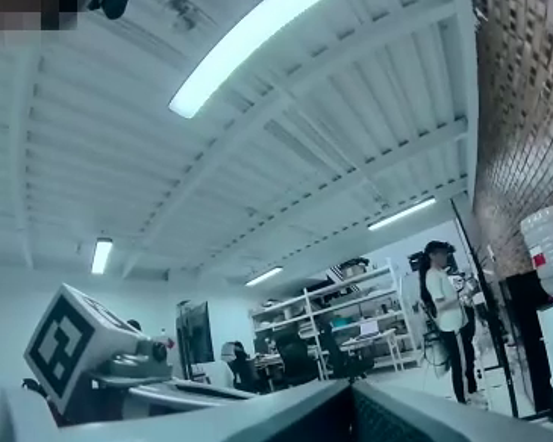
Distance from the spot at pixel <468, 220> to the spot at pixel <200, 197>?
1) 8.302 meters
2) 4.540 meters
2) 4.540 meters
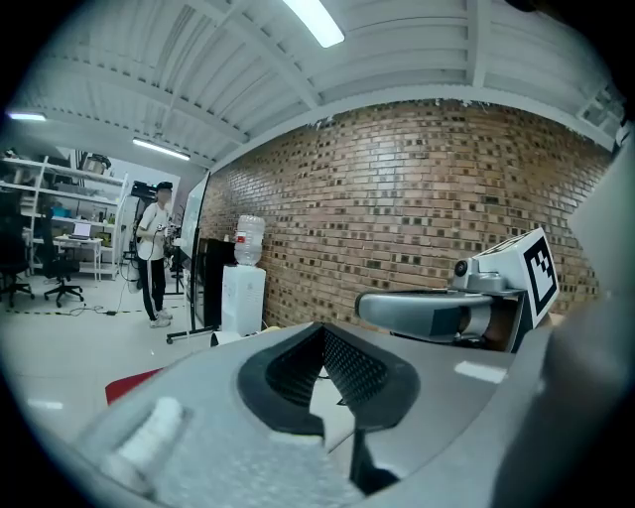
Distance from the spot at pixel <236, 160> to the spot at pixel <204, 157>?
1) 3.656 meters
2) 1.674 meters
2) 1.674 meters
